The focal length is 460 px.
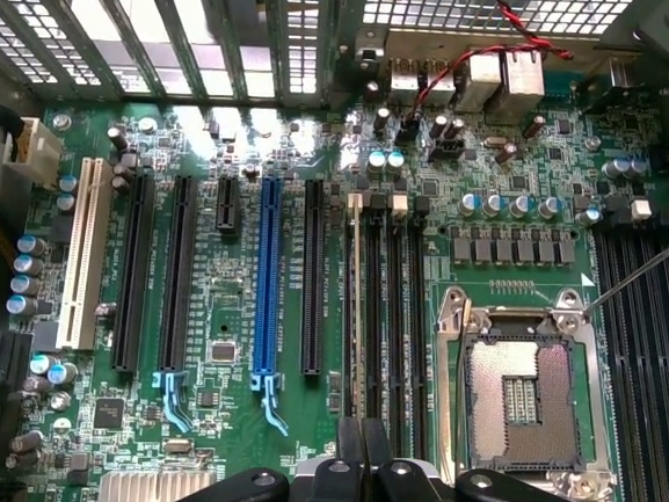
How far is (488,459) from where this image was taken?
19.8 centimetres

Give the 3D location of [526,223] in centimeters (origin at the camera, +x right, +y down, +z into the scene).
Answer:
(9.5, -1.4, 22.7)

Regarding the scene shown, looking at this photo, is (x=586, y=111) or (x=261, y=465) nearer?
(x=261, y=465)

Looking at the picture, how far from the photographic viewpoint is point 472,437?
200 mm

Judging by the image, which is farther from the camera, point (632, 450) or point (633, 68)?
point (633, 68)

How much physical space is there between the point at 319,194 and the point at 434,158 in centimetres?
6.3

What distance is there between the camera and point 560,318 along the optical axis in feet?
0.703

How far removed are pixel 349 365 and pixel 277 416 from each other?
1.52 inches

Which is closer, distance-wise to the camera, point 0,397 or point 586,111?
point 0,397

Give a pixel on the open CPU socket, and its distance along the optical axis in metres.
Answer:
[526,398], 0.206 metres

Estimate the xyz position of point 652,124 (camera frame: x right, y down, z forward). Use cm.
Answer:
(17.1, -6.8, 24.8)

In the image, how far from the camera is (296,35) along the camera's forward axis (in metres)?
0.184

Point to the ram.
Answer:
(355, 306)

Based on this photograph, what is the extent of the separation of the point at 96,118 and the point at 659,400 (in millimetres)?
301

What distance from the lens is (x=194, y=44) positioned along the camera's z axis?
200 mm

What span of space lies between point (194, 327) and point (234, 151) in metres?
0.089

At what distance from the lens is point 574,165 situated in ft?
0.781

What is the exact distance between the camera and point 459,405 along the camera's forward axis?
18.9 cm

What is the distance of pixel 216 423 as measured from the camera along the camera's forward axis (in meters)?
0.196
